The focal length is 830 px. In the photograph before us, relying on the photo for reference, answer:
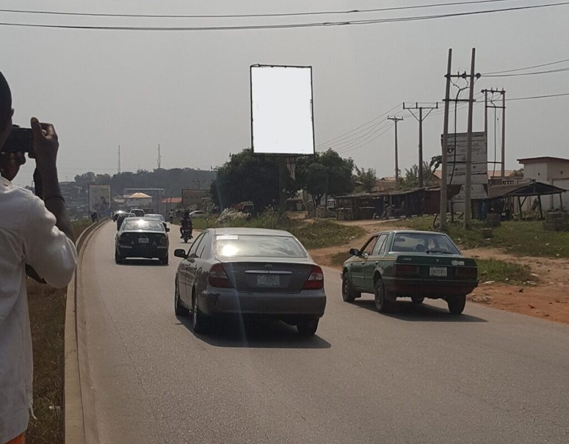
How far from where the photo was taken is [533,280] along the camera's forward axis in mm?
23406

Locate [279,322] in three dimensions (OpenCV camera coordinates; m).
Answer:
(-0.09, 1.70, 14.20)

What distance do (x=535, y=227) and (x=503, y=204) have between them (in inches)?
502

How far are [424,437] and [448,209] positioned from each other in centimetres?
5168

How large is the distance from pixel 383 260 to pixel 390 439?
9225 mm

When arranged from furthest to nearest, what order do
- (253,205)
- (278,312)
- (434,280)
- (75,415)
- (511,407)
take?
1. (253,205)
2. (434,280)
3. (278,312)
4. (511,407)
5. (75,415)

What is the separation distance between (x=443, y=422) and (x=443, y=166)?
3450 cm

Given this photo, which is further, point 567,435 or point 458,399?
point 458,399

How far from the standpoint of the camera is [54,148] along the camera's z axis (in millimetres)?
3143

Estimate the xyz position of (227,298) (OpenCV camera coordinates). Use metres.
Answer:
(-0.79, 1.07, 11.60)

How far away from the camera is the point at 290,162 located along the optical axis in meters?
68.6

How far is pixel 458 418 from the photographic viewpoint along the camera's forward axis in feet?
24.3

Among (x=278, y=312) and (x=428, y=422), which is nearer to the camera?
(x=428, y=422)

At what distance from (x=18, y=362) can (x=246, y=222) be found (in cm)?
6256

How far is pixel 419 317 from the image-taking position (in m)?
15.5

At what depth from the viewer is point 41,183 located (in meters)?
3.12

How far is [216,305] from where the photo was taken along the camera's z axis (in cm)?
1162

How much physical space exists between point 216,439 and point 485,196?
40.6 meters

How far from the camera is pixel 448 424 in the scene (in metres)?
7.18

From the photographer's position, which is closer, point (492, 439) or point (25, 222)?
point (25, 222)

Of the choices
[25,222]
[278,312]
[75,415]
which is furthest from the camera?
[278,312]

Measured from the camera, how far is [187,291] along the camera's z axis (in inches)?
525

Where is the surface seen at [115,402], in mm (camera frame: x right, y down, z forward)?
(-1621, 1736, 8016)
